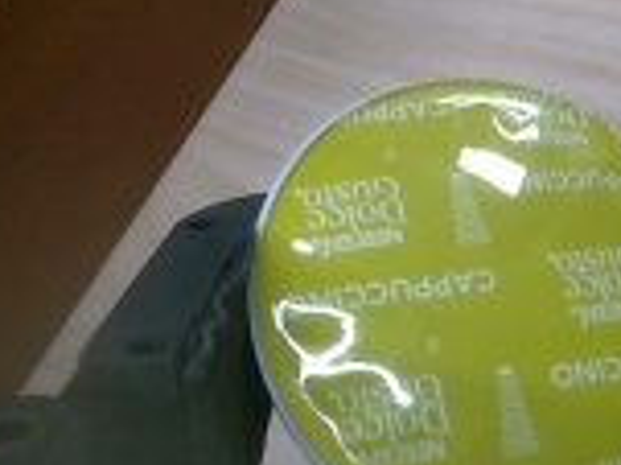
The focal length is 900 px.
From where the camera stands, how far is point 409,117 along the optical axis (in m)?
0.09

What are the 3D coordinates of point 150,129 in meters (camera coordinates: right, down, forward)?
(-0.025, -0.017, 0.149)

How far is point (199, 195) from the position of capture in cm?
15.4

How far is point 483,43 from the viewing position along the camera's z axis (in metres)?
0.15

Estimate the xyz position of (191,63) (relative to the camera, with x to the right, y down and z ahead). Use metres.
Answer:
(-0.019, -0.028, 0.152)

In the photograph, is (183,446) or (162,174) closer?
(183,446)

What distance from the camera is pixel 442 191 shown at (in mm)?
87

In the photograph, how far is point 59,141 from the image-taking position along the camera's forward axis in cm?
13.2

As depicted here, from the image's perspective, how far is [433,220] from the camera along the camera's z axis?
0.09 meters

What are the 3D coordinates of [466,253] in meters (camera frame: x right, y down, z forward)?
(0.015, 0.002, 0.084)

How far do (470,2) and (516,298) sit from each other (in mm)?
87

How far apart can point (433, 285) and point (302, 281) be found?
12mm

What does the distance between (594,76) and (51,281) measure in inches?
3.64

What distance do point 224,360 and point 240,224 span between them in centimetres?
1.7

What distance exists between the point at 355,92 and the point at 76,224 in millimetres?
50

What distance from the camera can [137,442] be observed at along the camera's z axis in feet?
0.24

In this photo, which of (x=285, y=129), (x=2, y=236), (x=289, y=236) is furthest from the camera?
(x=285, y=129)

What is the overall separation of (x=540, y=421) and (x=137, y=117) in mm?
89

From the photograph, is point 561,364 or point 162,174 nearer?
point 561,364

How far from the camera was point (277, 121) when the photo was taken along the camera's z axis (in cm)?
15.6

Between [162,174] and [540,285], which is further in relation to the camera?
[162,174]

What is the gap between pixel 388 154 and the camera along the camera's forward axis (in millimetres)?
89

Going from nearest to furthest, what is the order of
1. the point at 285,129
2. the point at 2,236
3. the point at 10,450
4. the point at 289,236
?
1. the point at 10,450
2. the point at 289,236
3. the point at 2,236
4. the point at 285,129
